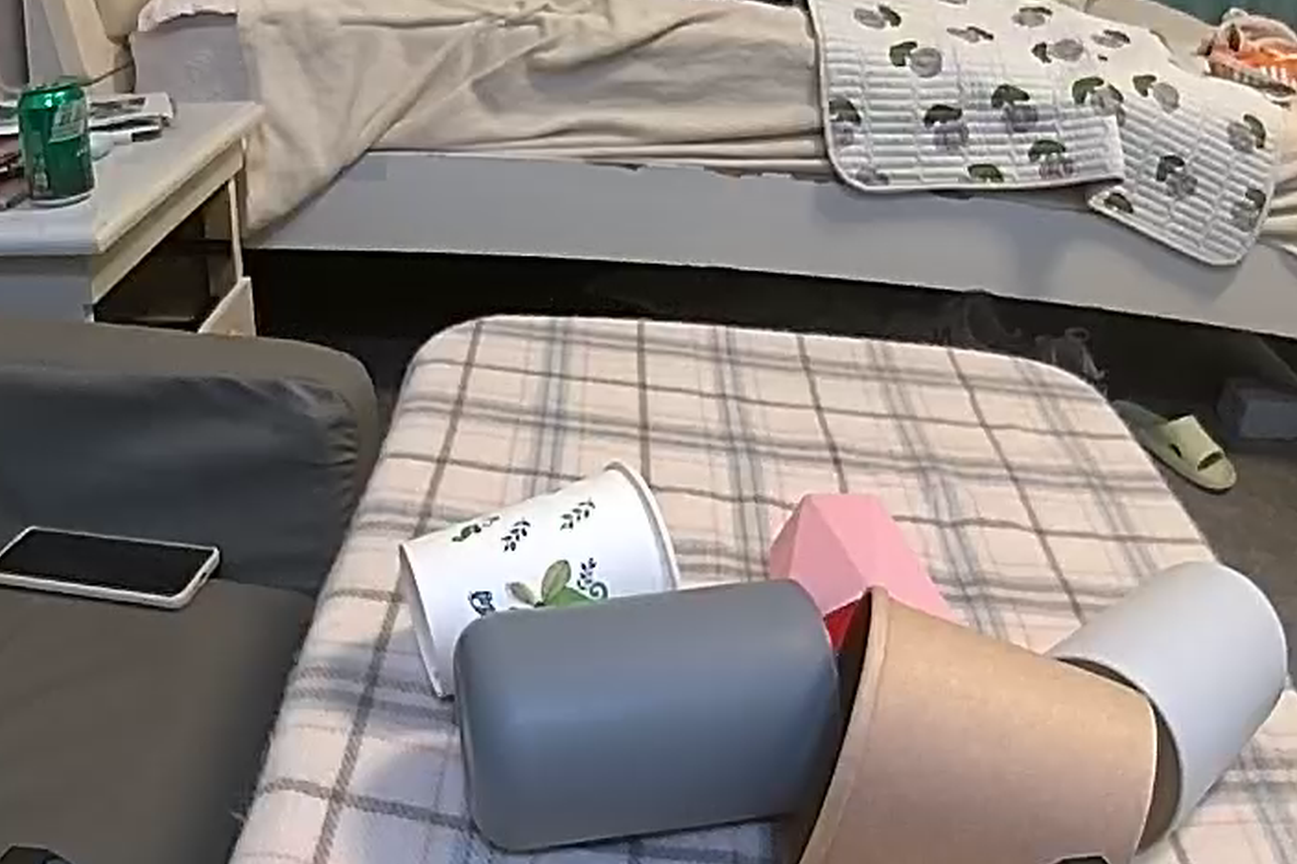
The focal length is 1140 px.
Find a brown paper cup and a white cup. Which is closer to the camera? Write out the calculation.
Brown paper cup: at (986, 763), depth ~ 26.9 cm
White cup: at (588, 538), depth ~ 36.2 cm
Depths: 26.9 < 36.2
Closer to the camera: brown paper cup
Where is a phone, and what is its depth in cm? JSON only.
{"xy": [148, 572], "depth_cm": 74.9}
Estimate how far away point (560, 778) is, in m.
0.300
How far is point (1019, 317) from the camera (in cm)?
165.7
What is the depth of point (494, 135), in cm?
135.8
